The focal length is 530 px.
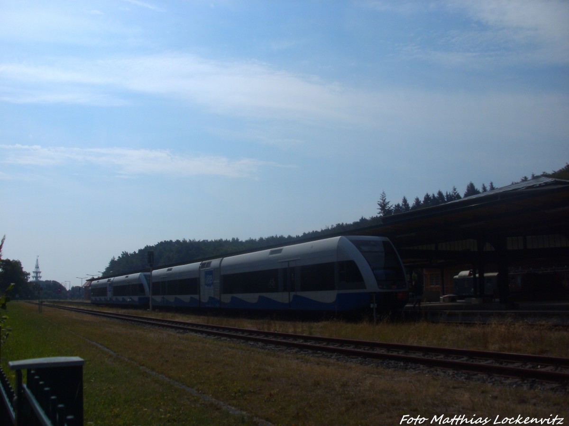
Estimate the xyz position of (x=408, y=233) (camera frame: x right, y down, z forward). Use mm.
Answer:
(6470, 1056, 27719)

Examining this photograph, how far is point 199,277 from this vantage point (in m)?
33.6

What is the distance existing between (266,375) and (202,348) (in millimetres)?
5248

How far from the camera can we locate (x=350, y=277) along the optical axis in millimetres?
19953

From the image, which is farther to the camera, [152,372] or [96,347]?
[96,347]

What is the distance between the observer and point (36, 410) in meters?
3.18

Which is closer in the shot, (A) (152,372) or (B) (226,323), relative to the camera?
(A) (152,372)

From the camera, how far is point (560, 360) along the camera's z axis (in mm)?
9617

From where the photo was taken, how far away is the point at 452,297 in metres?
44.9

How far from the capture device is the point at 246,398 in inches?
311

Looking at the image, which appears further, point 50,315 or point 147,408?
point 50,315

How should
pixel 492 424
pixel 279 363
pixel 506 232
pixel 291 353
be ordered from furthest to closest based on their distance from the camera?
pixel 506 232 → pixel 291 353 → pixel 279 363 → pixel 492 424

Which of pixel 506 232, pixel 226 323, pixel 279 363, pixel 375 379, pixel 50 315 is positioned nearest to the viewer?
pixel 375 379

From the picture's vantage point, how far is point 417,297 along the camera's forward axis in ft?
81.5

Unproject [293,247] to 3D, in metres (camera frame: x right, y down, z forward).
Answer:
(0.39, 1.56, 23.72)

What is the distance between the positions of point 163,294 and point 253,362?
3081cm

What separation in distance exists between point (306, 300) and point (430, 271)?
1694 inches

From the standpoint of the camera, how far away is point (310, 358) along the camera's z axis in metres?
12.3

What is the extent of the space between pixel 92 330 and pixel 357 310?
11.0 metres

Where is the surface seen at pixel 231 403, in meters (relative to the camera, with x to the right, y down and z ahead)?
(-0.77, 2.77, 7.68)

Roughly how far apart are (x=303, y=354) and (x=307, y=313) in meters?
9.91

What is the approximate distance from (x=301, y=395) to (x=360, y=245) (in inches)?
502

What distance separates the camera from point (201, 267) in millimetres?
33438
